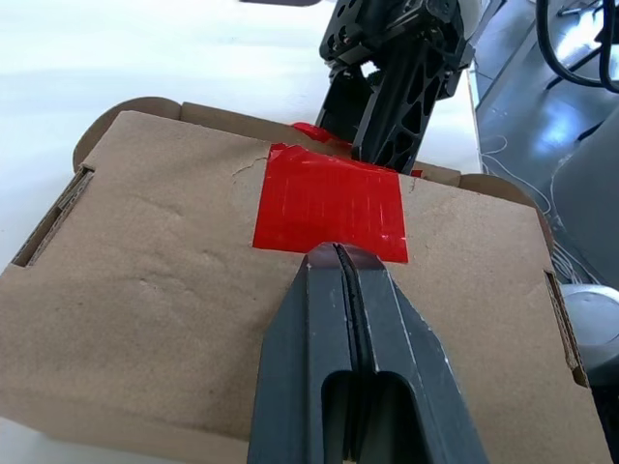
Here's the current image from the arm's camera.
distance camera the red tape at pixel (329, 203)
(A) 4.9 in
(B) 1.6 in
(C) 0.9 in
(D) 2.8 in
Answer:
(A)
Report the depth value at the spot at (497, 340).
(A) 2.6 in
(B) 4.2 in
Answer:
(B)
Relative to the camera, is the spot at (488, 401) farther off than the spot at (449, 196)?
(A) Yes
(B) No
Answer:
(B)
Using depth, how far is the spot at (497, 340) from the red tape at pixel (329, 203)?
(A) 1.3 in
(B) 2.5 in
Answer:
(B)
